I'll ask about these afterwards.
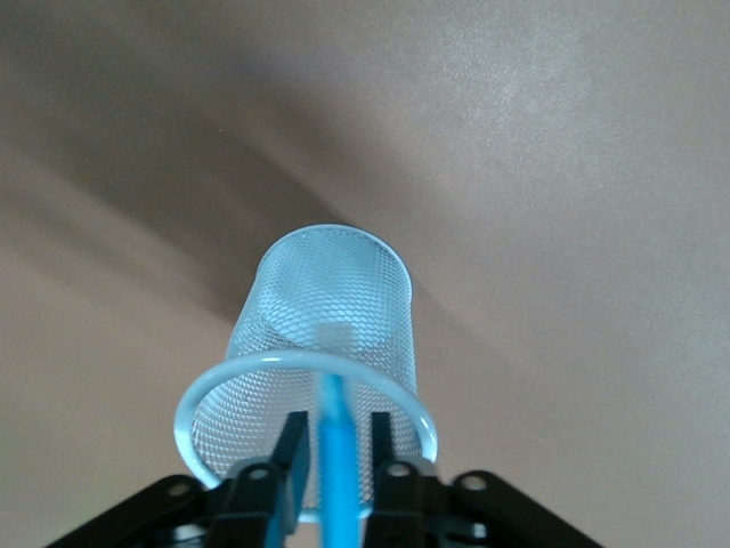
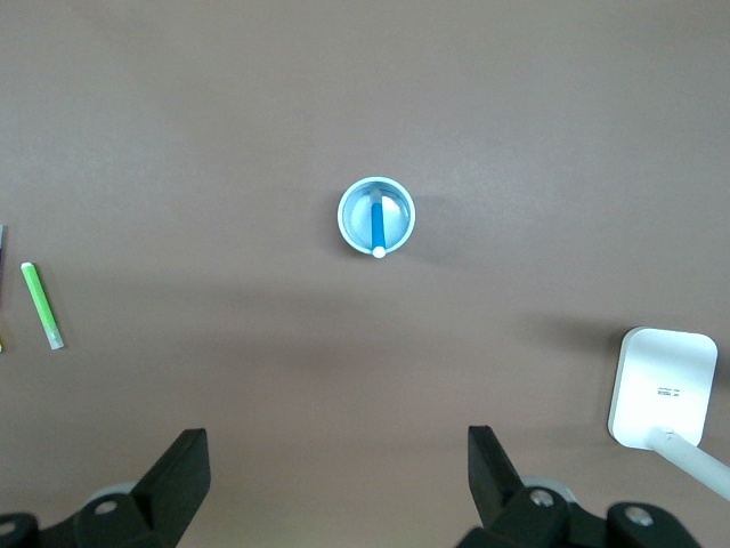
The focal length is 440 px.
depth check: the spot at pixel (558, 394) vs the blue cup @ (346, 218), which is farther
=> The spot at pixel (558, 394).
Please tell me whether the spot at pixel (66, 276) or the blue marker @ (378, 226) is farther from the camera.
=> The spot at pixel (66, 276).
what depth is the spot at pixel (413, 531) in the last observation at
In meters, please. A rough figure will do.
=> Around 0.65 m.
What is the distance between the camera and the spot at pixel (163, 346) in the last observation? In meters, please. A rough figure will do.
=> Around 0.64 m.
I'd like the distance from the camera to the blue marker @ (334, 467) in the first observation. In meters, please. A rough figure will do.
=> Around 0.14 m.
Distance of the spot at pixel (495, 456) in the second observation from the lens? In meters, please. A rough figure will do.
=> Around 0.13 m.
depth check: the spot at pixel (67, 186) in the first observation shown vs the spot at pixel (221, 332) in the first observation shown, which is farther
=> The spot at pixel (221, 332) in the first observation shown.
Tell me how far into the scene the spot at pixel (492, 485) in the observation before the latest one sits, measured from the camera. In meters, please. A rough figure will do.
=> Around 0.11 m.
